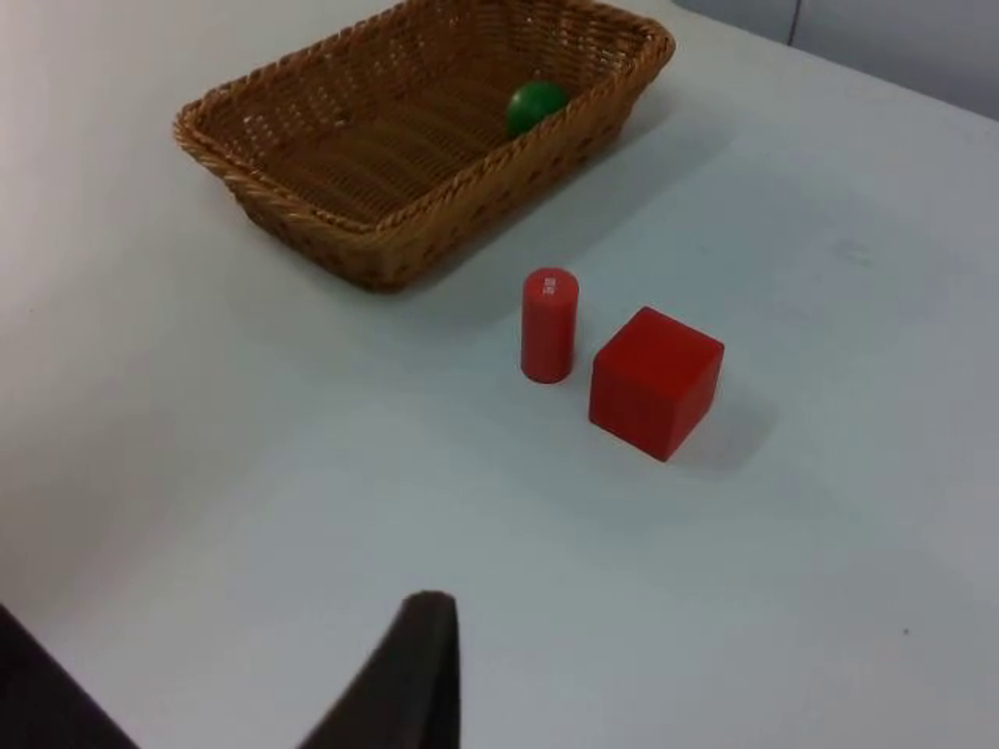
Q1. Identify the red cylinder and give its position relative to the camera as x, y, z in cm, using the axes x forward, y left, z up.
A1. (48.6, -2.5, 4.0)

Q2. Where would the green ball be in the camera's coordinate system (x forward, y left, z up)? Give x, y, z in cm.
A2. (61.1, -2.5, 19.3)

